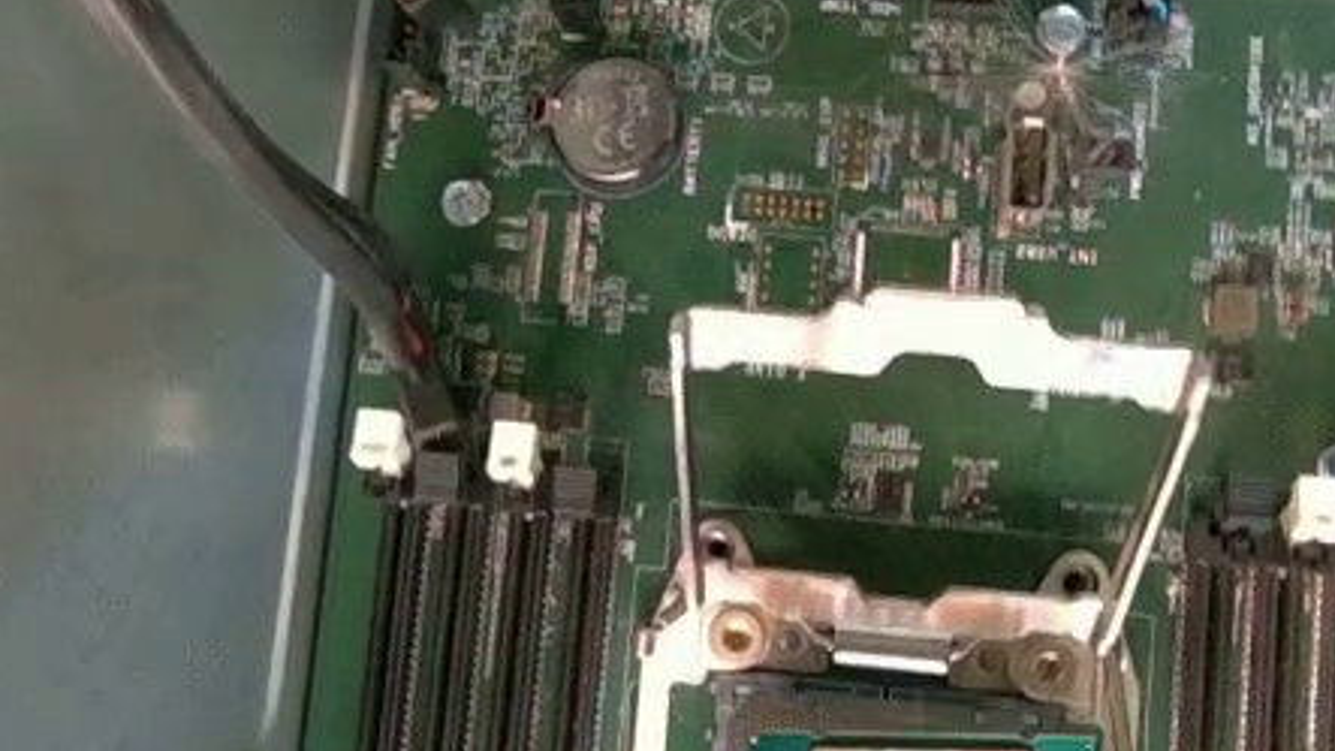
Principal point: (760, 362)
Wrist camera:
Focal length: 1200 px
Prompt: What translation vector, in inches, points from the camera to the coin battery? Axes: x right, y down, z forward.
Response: [-0.9, -1.5, 7.4]

